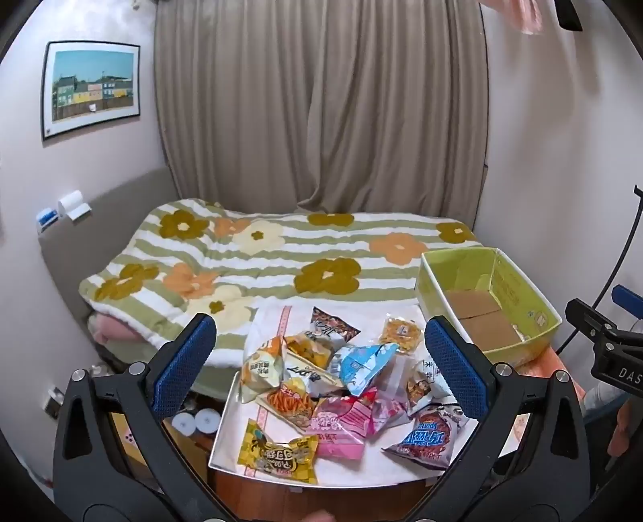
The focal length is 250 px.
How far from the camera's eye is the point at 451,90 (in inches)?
46.25

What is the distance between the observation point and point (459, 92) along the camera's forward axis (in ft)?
3.742

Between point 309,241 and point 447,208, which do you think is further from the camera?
point 447,208

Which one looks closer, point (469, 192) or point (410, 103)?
point (410, 103)

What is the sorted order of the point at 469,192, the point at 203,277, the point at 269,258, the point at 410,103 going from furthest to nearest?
1. the point at 469,192
2. the point at 410,103
3. the point at 269,258
4. the point at 203,277

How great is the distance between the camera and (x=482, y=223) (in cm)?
136.6

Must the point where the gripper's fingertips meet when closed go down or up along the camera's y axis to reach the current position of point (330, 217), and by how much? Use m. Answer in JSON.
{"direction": "up", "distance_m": 0.201}

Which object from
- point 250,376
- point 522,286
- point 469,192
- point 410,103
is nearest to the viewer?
point 250,376

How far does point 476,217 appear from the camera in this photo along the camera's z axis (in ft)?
4.736

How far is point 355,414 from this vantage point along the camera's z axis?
28.6 centimetres

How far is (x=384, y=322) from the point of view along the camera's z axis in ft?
1.725

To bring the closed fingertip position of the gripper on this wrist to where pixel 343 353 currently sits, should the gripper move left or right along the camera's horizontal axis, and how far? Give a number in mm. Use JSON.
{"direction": "right", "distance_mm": 36}

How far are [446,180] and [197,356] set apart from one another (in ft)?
5.633

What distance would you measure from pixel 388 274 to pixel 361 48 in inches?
49.74

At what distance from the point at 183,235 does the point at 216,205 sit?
0.541 meters

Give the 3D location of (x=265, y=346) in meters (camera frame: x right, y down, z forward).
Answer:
(-0.096, 0.172, 0.394)

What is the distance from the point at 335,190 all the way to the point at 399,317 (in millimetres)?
1120

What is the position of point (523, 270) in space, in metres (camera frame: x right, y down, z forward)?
(1.021, 0.123, 0.935)

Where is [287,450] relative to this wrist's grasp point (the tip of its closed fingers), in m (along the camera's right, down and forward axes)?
(-0.046, 0.244, 0.119)

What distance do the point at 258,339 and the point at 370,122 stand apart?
1327 mm

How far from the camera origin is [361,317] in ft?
1.829

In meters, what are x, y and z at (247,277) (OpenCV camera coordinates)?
(-0.304, 0.129, 0.985)

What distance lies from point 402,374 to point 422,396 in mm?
60

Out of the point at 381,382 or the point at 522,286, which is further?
the point at 522,286

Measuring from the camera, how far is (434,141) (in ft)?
4.407

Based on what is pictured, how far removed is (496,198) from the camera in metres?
1.200

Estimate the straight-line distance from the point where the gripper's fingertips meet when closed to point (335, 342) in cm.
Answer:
32.7
